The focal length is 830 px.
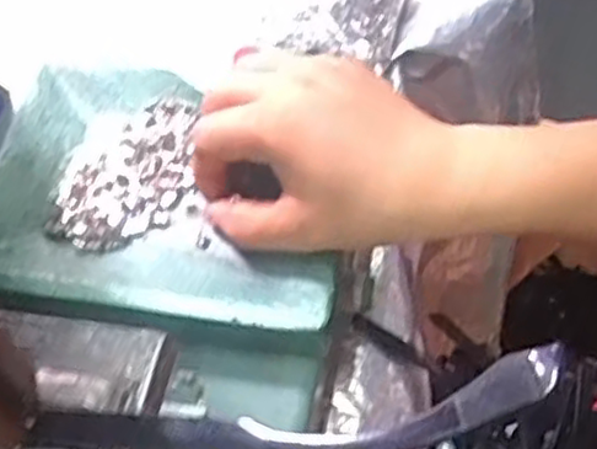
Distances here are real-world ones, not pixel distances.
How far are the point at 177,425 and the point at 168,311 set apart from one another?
17.5 centimetres

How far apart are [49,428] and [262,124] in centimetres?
18.5

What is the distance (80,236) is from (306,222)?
13.1cm

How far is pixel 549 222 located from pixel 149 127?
0.234 metres

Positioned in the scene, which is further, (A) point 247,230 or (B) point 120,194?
(B) point 120,194

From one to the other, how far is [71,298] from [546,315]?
0.803m

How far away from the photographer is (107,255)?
0.435 metres

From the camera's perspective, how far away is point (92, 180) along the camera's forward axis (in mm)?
466

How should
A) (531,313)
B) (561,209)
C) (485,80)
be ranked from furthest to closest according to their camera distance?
(531,313) > (485,80) > (561,209)

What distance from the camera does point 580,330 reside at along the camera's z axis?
1.085 meters

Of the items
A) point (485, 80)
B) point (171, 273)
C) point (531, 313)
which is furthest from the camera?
point (531, 313)

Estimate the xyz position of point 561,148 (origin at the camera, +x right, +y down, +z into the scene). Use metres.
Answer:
(0.125, -0.036, 0.388)

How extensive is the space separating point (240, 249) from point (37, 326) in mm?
175

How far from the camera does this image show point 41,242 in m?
0.443

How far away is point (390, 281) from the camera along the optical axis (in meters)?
0.502

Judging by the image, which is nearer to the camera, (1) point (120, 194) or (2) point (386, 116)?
(2) point (386, 116)

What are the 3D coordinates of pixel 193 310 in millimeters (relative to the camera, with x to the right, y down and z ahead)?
(-50, 41, 399)

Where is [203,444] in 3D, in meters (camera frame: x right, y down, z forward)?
(-0.026, 0.060, 0.228)

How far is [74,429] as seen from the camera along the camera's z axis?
0.765ft

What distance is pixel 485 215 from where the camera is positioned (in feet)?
1.237

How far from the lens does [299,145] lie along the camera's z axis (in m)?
0.373

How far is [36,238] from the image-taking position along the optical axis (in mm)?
446

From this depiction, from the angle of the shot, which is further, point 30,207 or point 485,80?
point 485,80
